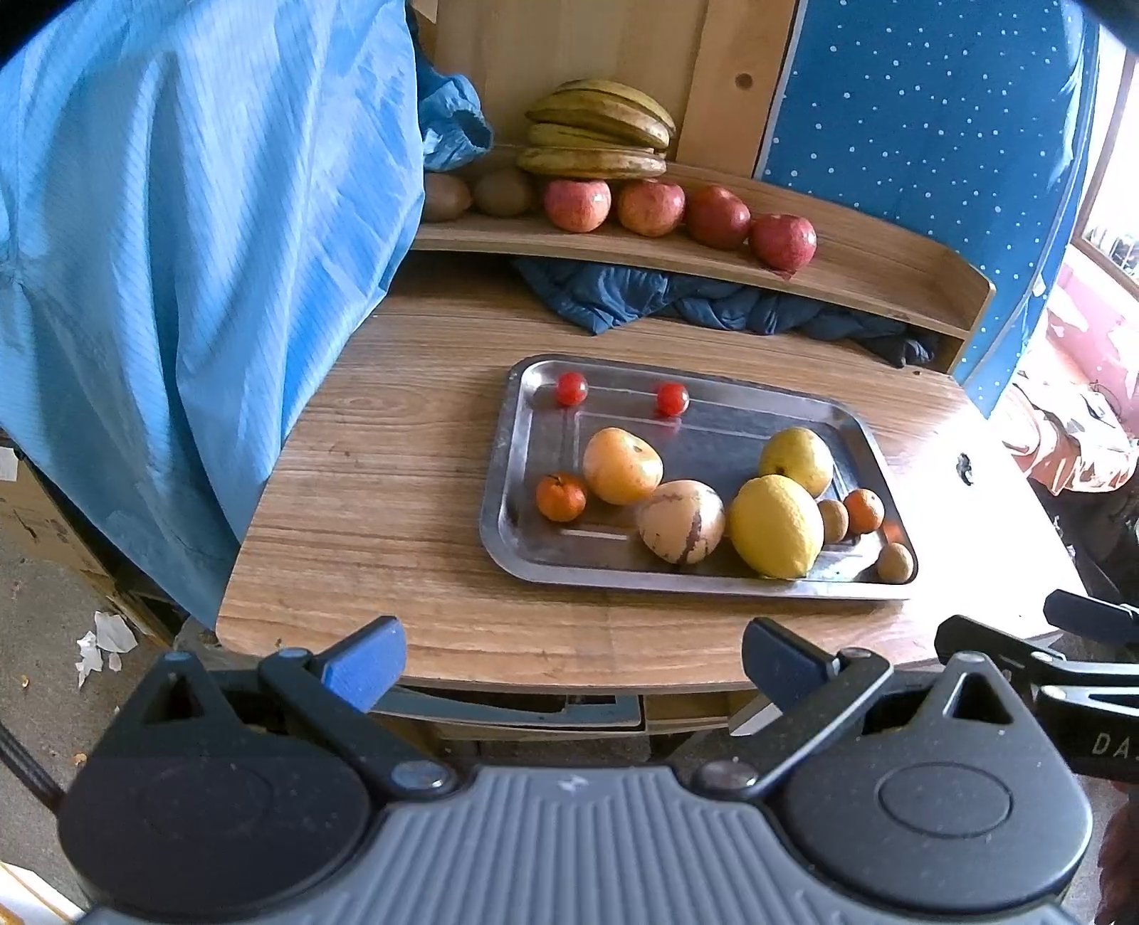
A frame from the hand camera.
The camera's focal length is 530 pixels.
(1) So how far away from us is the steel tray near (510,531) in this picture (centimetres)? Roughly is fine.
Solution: About 30 centimetres
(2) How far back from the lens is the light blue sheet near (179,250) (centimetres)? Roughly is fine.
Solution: About 23 centimetres
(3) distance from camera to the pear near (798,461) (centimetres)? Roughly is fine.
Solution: About 31 centimetres
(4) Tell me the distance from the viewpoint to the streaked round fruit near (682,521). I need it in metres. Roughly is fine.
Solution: About 0.28 metres
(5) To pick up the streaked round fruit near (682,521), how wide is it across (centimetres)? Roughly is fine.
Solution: About 5 centimetres
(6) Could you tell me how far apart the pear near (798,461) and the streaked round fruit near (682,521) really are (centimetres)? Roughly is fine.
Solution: About 10 centimetres
